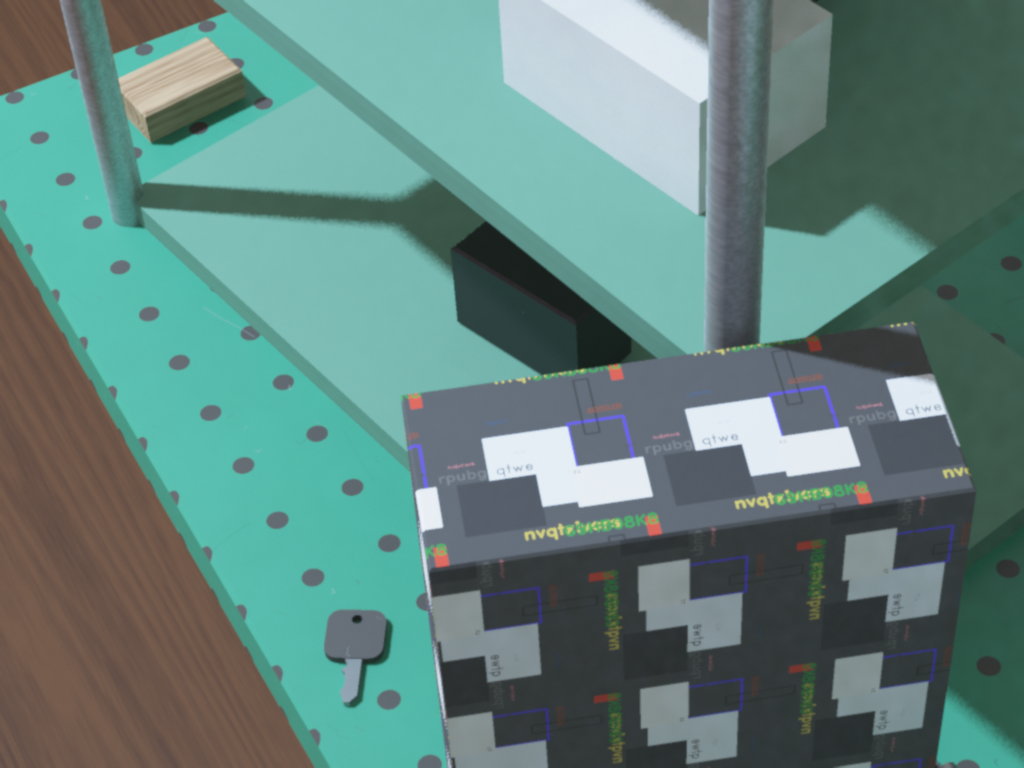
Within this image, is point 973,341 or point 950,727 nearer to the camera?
point 950,727

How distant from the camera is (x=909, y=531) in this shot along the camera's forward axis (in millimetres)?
628

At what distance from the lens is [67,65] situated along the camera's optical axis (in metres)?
2.506

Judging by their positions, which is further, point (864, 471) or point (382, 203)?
point (382, 203)

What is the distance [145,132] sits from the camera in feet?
3.469

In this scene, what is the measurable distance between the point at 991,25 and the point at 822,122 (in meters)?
0.077

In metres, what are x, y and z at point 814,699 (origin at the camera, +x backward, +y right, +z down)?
(-0.679, 0.086, 0.090)

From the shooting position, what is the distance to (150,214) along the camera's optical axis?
1011 mm

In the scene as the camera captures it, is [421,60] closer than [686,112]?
No

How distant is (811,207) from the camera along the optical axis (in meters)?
0.736

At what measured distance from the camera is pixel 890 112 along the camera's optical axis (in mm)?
763

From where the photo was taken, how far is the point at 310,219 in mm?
1004

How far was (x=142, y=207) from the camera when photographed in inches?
39.92

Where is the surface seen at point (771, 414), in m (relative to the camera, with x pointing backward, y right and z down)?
(-0.640, 0.070, 0.008)

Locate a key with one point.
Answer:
[354,645]

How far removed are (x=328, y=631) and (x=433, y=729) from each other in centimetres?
5.7

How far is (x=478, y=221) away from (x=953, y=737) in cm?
30.5

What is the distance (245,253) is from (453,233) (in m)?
0.087
